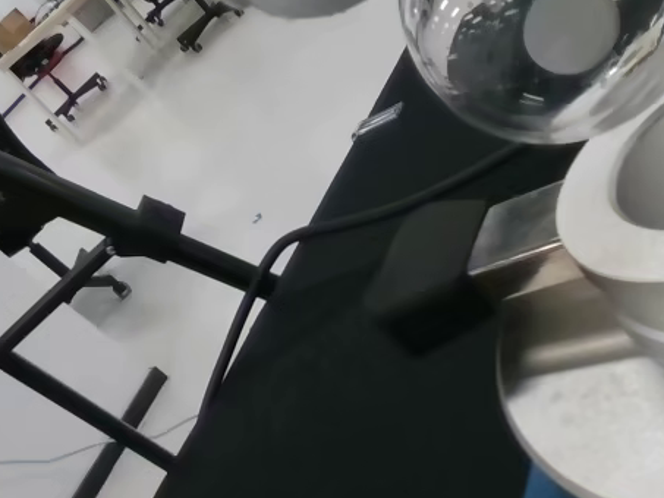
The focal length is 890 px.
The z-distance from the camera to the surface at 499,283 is 8 inches.
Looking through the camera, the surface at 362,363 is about 17 inches away.
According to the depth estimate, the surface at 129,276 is 133 inches from the camera.
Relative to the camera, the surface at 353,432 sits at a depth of 16 inches.
